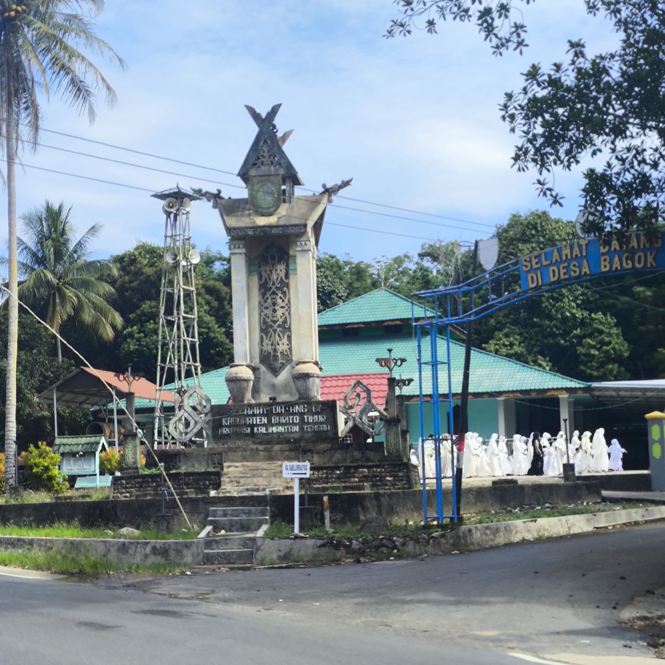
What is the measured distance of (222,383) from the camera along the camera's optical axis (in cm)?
3422

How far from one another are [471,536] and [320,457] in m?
6.12

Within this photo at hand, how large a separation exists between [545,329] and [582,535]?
24.3 meters

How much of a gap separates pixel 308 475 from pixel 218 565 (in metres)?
2.10

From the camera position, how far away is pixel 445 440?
59.1 feet

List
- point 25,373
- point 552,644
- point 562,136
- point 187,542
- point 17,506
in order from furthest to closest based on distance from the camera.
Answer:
point 25,373 > point 17,506 > point 187,542 > point 562,136 > point 552,644

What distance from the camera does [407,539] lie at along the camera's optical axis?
13.6m

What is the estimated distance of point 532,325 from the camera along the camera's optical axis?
39625 millimetres

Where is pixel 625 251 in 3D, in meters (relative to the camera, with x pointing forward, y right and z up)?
(11.10, 3.61, 1.00)

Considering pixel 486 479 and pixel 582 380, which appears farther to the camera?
pixel 582 380

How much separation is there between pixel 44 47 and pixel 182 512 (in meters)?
16.5

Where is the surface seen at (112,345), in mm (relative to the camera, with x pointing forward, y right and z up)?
(45406, -11083, -631)

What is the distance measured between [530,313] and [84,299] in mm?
19477

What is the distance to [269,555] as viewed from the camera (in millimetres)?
13688

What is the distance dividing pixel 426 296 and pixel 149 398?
22003 mm

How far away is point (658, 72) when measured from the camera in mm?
10273

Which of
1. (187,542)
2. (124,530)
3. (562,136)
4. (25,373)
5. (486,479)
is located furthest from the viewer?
(25,373)

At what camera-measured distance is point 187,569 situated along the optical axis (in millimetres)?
13367

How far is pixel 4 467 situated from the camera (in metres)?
25.6

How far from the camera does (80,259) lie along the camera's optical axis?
133 ft

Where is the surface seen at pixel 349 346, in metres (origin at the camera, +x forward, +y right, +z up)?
(34.66, 0.64, -0.56)

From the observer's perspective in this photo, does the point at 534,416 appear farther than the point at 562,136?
Yes

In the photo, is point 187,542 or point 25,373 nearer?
point 187,542
